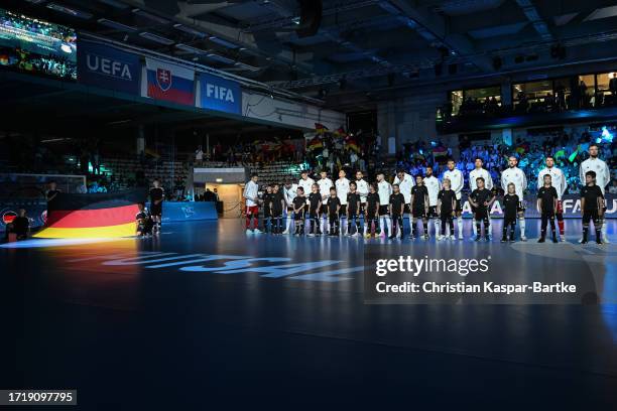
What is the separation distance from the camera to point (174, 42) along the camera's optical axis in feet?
60.8

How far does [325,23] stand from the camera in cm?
1733

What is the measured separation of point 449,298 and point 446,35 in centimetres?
1645

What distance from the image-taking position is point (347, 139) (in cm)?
2945

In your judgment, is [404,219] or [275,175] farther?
[275,175]

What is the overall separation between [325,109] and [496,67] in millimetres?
11908

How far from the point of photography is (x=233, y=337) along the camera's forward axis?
3631mm

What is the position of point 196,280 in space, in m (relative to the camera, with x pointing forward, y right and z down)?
(6.40, -1.55, 1.04)

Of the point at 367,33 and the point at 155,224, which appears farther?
the point at 367,33

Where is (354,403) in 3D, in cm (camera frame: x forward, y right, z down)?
(245, 24, 105)

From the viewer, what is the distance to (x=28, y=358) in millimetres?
3223

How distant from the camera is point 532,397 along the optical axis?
2.47 m

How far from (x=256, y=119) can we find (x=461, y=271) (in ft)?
69.1

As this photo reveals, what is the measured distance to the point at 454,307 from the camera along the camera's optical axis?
456 cm

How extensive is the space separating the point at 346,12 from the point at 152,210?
1003cm

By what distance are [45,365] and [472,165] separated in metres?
24.7

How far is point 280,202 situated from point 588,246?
9.52 m

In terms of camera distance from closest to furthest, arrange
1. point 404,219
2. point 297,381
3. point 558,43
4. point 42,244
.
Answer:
point 297,381, point 42,244, point 558,43, point 404,219

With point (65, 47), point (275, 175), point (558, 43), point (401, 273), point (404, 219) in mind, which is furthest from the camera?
point (275, 175)

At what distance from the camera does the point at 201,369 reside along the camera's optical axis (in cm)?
297

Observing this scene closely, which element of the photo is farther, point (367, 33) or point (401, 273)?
point (367, 33)

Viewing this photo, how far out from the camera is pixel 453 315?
423 cm

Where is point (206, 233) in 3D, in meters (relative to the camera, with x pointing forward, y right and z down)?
(16.33, -3.61, 0.98)
